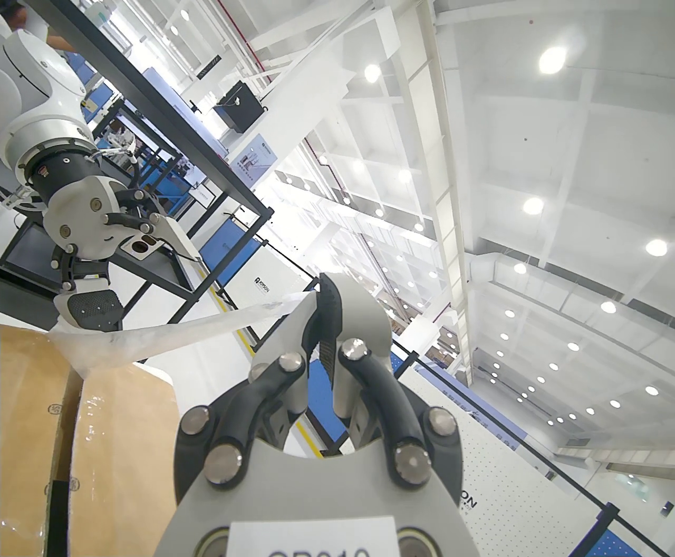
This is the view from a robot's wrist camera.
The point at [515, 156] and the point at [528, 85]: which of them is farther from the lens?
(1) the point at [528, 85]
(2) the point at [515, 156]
2
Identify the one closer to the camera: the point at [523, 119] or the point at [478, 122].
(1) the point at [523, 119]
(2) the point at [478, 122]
1
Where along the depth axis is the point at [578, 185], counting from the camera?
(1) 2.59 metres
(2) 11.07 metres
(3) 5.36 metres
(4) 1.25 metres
1
